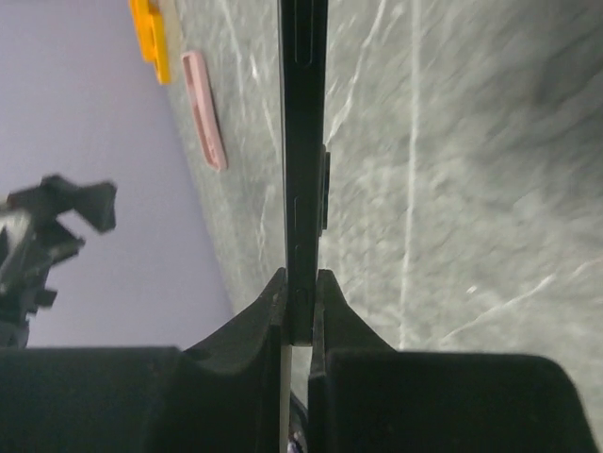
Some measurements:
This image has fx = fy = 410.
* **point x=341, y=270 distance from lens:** 325mm
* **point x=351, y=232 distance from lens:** 290mm
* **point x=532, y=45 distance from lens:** 134mm
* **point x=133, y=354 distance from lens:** 35mm
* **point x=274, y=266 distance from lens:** 493mm
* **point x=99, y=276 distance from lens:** 817mm
